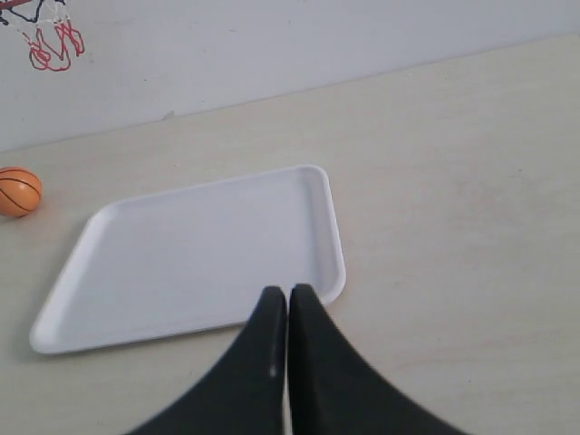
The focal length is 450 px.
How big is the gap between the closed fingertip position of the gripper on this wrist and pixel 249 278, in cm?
25.1

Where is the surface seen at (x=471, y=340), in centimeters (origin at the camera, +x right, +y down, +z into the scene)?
(11.5, 8.9, 28.3)

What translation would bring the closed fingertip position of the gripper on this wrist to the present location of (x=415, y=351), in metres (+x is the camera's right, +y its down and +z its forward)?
(0.081, 0.065, 0.166)

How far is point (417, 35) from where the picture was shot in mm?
609

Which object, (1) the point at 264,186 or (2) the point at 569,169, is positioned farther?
(1) the point at 264,186

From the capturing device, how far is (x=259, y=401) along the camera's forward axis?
0.220 feet

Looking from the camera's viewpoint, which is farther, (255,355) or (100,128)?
(100,128)

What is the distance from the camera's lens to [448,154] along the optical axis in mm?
446

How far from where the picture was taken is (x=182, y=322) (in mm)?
346

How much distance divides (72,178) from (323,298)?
0.421 metres

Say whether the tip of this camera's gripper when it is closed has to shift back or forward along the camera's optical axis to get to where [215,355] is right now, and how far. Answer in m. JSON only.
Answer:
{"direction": "forward", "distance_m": 0.199}

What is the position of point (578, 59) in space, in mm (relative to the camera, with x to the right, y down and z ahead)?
(350, -169, 543)

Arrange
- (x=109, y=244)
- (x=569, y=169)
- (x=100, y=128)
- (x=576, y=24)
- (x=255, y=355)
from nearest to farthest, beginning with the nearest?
(x=255, y=355)
(x=569, y=169)
(x=109, y=244)
(x=576, y=24)
(x=100, y=128)

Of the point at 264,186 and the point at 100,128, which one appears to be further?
the point at 100,128

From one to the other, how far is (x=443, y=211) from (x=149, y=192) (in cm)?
32.3

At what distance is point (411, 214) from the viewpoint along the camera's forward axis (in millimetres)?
387

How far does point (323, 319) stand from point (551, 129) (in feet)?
1.426

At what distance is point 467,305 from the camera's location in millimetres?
303

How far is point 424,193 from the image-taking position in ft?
1.331

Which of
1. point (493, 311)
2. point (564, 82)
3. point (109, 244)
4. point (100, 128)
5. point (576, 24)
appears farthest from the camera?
point (100, 128)

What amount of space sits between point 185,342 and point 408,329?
0.162 meters

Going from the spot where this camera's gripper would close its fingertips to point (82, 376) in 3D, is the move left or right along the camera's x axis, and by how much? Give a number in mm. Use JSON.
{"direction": "left", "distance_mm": 151}

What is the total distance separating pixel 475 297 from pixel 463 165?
159 mm

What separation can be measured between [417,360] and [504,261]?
0.103 m

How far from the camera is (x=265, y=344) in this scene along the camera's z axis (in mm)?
86

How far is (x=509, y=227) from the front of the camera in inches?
13.81

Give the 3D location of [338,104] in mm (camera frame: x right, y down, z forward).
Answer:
(66, -125, 591)
